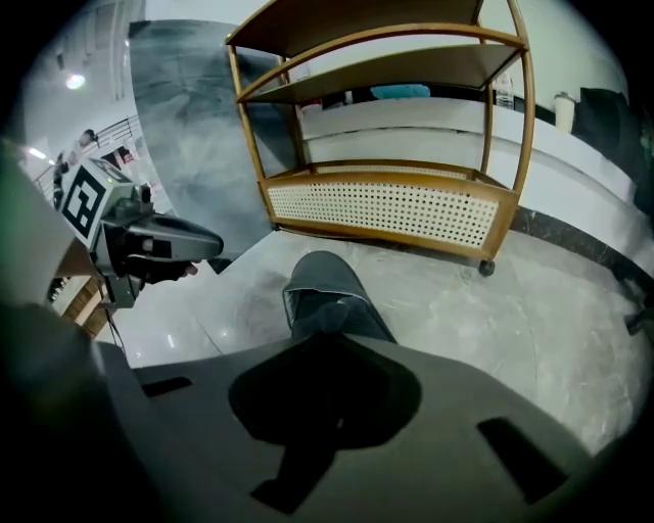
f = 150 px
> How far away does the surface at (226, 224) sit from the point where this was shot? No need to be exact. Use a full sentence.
Relative to the camera, the surface at (226, 224) sits at a depth of 42 centimetres.
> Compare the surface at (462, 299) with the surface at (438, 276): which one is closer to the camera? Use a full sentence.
Between the surface at (462, 299) and the surface at (438, 276), the lens is nearest to the surface at (462, 299).
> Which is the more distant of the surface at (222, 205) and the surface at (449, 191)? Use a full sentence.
Comparing the surface at (449, 191) and the surface at (222, 205), the more distant object is the surface at (222, 205).
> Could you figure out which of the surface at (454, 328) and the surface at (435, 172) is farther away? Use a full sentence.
Given the surface at (454, 328) and the surface at (435, 172), the farther one from the lens is the surface at (435, 172).
